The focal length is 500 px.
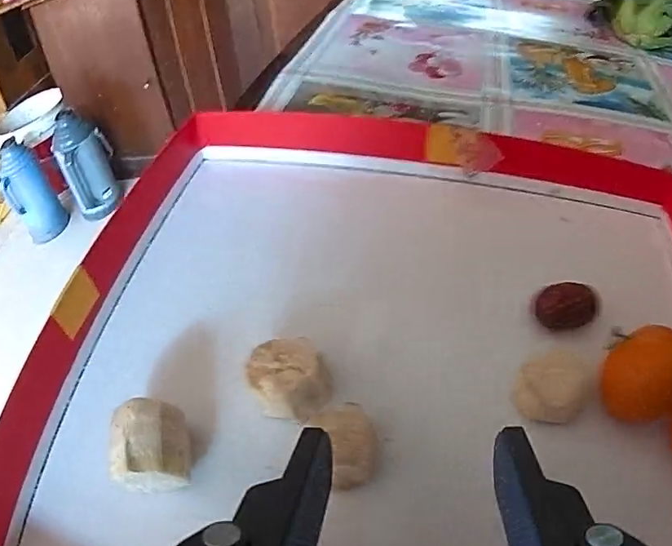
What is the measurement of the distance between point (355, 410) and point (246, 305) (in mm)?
70

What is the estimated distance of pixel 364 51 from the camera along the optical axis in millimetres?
362

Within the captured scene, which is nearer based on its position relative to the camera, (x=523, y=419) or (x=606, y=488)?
(x=606, y=488)

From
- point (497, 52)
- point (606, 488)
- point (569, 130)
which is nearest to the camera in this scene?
point (606, 488)

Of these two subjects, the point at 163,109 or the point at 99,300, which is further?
the point at 163,109

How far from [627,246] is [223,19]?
1.362 meters

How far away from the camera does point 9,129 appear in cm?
139.8

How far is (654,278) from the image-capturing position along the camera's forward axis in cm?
19.1

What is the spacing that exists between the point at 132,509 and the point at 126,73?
1.422 meters

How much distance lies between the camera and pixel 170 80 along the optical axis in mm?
1319

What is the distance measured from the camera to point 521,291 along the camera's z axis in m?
0.189

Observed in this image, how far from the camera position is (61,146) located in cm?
128.6

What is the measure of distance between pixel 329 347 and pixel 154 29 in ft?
4.341

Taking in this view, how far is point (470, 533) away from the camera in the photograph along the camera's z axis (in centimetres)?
12.8

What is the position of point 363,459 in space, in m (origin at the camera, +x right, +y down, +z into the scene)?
(0.007, 0.053, 0.136)

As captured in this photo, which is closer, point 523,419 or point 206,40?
point 523,419

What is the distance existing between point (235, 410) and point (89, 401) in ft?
0.195

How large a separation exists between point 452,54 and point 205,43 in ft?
3.767

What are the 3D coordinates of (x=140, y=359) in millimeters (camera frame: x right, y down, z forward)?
(-75, 31, 179)

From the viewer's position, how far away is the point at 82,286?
6.99 inches

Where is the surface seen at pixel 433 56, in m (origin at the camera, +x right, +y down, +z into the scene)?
(0.070, -0.168, 0.358)

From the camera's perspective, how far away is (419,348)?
17.4cm

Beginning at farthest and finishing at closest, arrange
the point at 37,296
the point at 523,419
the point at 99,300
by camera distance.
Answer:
the point at 37,296, the point at 99,300, the point at 523,419
